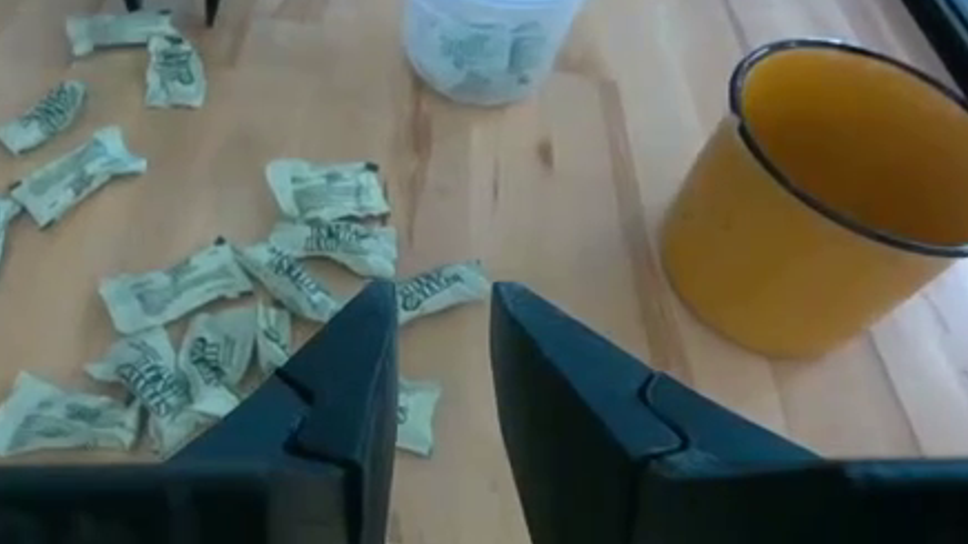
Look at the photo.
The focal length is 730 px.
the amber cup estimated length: 132 mm
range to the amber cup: 329 mm
